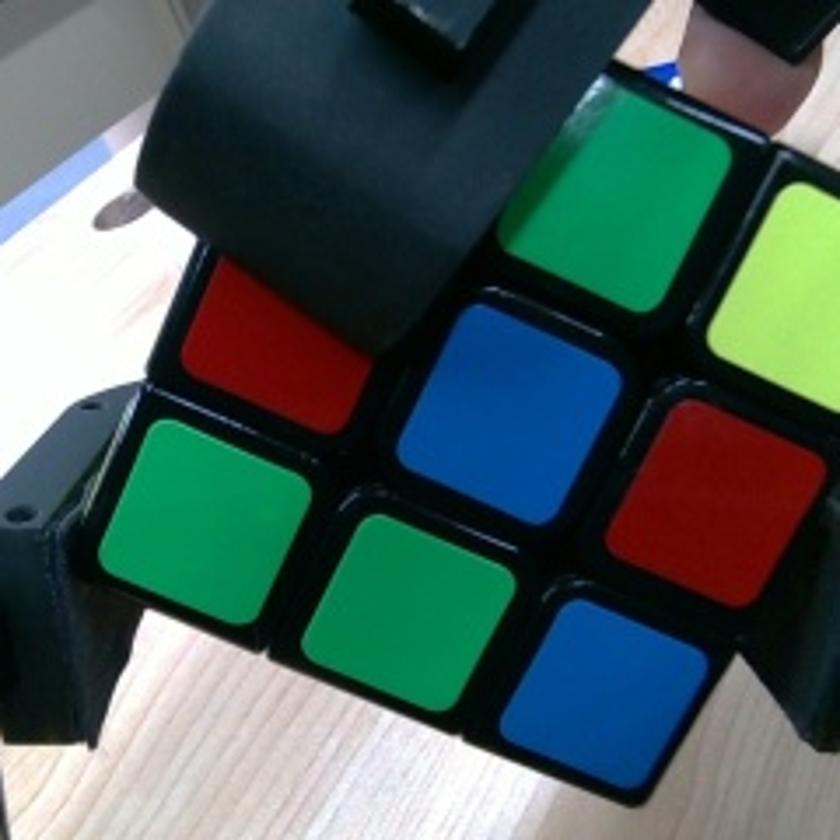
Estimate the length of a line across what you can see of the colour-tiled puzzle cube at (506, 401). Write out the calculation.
Real size ≈ 6.2 cm
Endpoints: (363, 694), (661, 88)
Apparent size = √((661 - 363)² + (694 - 88)²) = 675 px
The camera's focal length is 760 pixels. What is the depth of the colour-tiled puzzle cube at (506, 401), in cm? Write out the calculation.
Distance = focal length × real size / apparent size = 760 × 6.2 / 675 = 7.0 cm
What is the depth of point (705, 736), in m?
0.160
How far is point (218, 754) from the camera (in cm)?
19.4
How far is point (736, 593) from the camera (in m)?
0.073
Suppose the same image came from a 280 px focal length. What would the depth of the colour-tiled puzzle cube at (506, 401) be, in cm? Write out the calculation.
Distance = focal length × real size / apparent size = 280 × 6.2 / 675 = 2.6 cm
